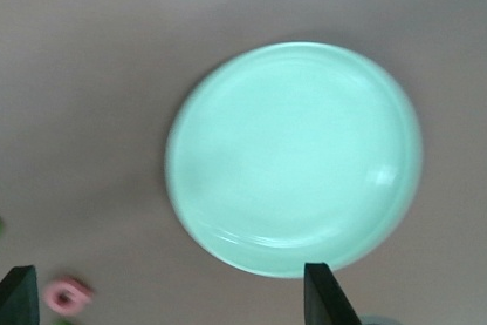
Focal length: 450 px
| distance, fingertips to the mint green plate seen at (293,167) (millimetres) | 236 |
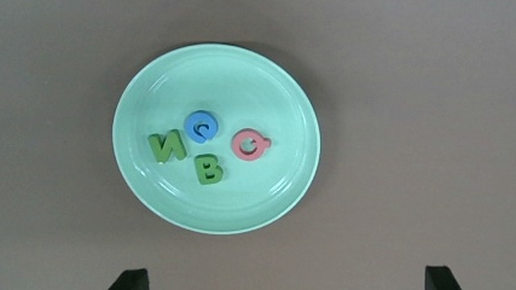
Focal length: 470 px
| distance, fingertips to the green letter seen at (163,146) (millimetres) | 336 |
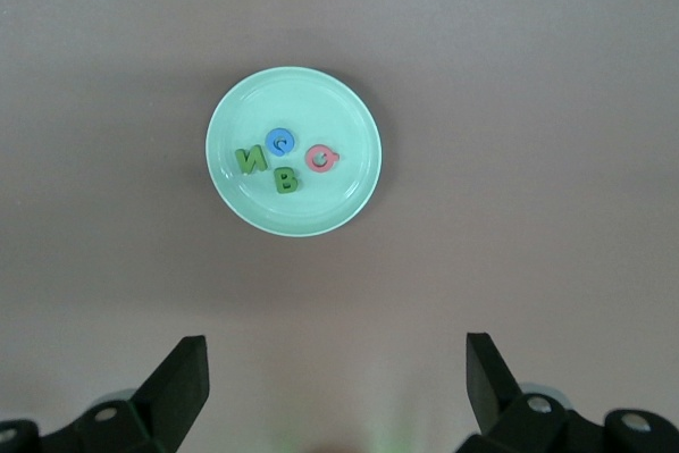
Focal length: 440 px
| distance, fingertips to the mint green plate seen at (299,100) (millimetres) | 374 |
